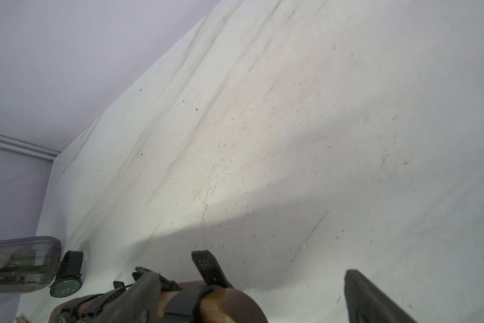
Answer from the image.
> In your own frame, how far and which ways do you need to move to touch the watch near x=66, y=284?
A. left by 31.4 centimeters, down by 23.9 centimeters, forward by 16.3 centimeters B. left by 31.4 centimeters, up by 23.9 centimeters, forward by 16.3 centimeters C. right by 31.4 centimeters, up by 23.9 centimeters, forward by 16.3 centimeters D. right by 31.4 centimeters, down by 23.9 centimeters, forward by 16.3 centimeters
A
